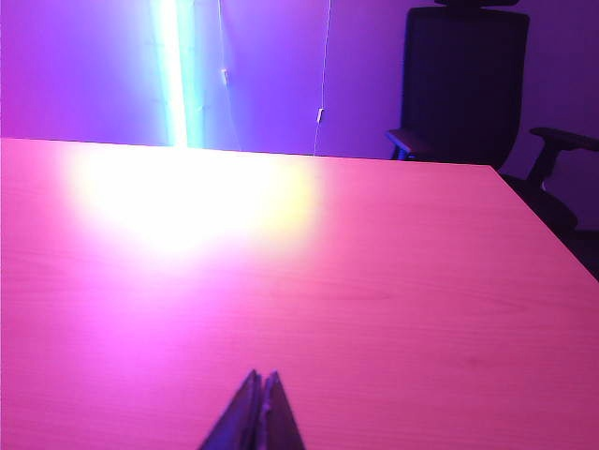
Which of these two is further from the camera: the spot at pixel x=229, y=115, the spot at pixel x=93, y=255?
Answer:
The spot at pixel x=229, y=115.
Pick the farther one: the spot at pixel x=204, y=318 or the spot at pixel x=29, y=146.
Answer:
The spot at pixel x=29, y=146.
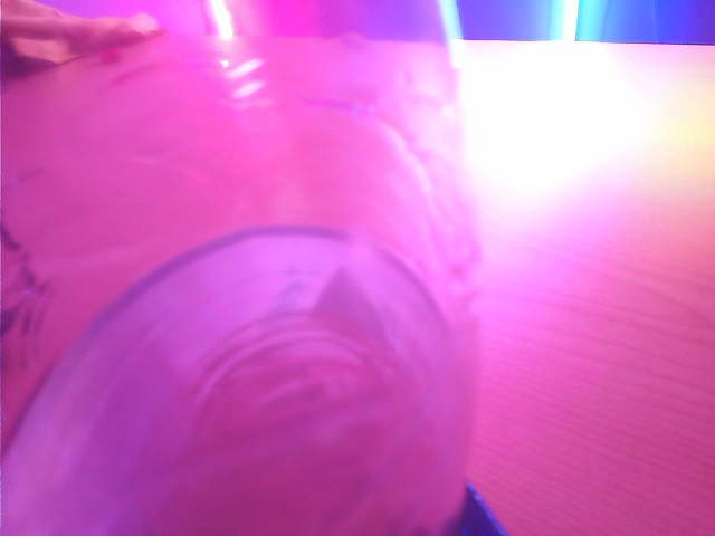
Which of these two is further from the camera: the spot at pixel x=516, y=230, the spot at pixel x=669, y=496?
Answer:
The spot at pixel x=516, y=230.
Pick the farther one: the spot at pixel x=616, y=503 or the spot at pixel x=521, y=403.
Answer:
The spot at pixel x=521, y=403.
